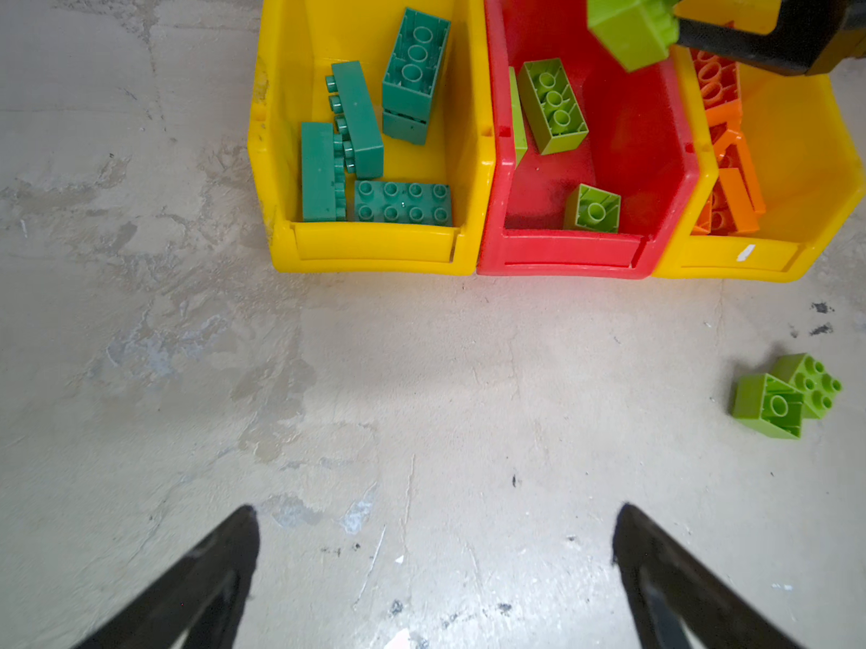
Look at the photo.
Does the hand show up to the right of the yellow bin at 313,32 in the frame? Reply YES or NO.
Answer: YES
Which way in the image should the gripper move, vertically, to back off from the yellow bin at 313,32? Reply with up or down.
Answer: down
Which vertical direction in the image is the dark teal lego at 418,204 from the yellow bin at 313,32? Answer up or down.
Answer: down
